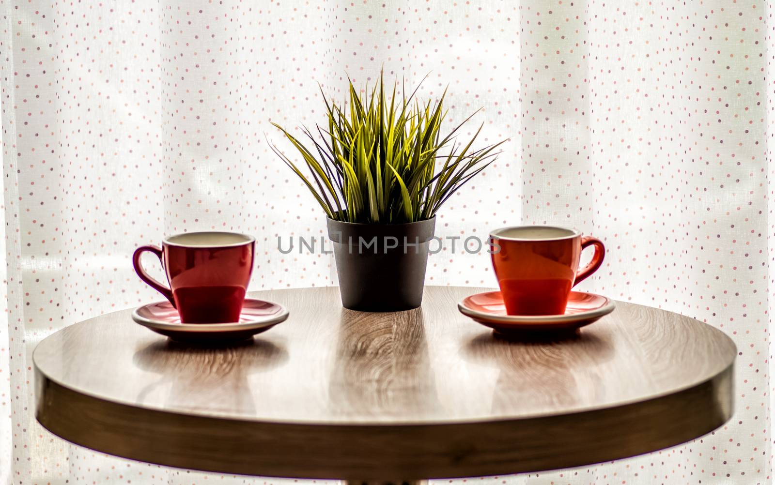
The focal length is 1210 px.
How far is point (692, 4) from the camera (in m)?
1.597
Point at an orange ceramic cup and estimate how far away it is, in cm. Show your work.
Location: (540, 266)
Edges: (497, 277), (604, 251)
Size in the image = √((604 − 497)² + (277 − 251)²) = 110 px
True size ≈ 10.3 cm
Depth = focal length × true size / size in the image = 1210 × 10.3 / 110 = 113.3 cm
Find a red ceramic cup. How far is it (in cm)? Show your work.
Location: (202, 273)
Edges: (132, 263), (249, 280)
Size in the image = √((249 − 132)² + (280 − 263)²) = 118 px
True size ≈ 10.8 cm
Depth = focal length × true size / size in the image = 1210 × 10.8 / 118 = 110.7 cm
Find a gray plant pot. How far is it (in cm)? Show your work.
Location: (381, 264)
Edges: (336, 264), (427, 263)
Size in the image = √((427 − 336)² + (264 − 263)²) = 91 px
True size ≈ 9.3 cm
Depth = focal length × true size / size in the image = 1210 × 9.3 / 91 = 123.7 cm
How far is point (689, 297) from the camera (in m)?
1.652
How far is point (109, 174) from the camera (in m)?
1.653
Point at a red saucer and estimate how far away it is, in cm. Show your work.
Location: (508, 324)
Edges: (462, 313), (612, 310)
Size in the image = √((612 − 462)² + (313 − 310)²) = 150 px
True size ≈ 13.9 cm
Depth = focal length × true size / size in the image = 1210 × 13.9 / 150 = 112.1 cm
